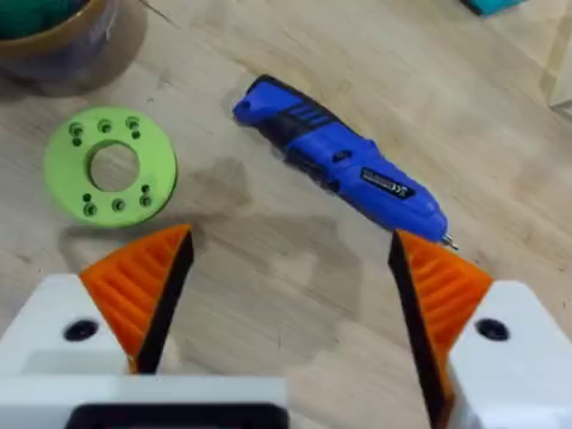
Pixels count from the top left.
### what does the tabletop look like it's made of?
Light wood

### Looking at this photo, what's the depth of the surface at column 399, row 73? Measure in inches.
16 inches.

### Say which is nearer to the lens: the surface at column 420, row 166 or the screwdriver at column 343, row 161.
The screwdriver at column 343, row 161.

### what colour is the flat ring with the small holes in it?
The ring is lime green.

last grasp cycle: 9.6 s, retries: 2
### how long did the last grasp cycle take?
9.6 s

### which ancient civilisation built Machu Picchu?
The Inca

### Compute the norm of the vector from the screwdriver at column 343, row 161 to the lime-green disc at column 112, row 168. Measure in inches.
7 inches.

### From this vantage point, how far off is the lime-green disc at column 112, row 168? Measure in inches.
13 inches.

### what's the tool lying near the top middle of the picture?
It's a blue and black powered screwdriver.

